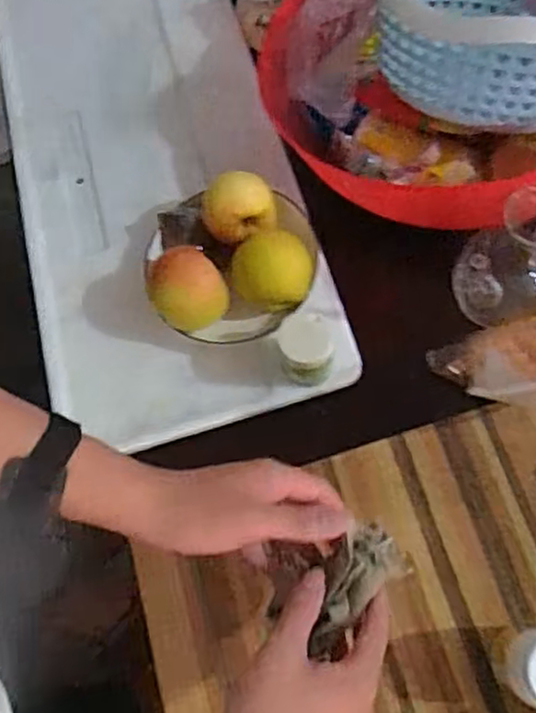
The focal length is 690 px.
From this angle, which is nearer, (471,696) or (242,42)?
(471,696)

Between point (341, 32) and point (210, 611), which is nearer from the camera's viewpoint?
point (210, 611)

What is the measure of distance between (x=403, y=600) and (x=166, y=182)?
494 mm

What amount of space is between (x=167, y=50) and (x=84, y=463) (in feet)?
1.971

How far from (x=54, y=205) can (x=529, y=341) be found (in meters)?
0.523

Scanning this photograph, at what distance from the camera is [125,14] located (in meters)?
0.840

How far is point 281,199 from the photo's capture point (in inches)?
26.61

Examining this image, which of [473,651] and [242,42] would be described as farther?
[242,42]

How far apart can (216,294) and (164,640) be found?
304 mm

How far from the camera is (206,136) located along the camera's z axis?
30.73 inches

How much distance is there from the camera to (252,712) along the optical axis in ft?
1.338

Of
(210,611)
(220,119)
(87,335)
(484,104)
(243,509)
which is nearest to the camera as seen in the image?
(243,509)

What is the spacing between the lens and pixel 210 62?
0.811 meters

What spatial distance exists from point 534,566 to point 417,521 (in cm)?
10.7

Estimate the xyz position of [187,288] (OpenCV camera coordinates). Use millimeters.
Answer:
(-72, -61, 614)

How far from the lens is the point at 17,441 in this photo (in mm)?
416

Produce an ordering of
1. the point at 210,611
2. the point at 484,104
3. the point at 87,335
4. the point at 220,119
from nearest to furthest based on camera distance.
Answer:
1. the point at 484,104
2. the point at 210,611
3. the point at 87,335
4. the point at 220,119

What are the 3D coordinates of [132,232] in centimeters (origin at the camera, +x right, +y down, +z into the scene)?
(-14.8, -13.7, 75.2)

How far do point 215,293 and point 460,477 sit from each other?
11.17 inches

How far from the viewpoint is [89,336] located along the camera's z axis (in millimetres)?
709

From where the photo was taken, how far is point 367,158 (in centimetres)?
69.4

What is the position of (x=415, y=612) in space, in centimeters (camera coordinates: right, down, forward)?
(12.6, 21.7, 61.1)

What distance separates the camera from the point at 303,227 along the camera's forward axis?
0.680m
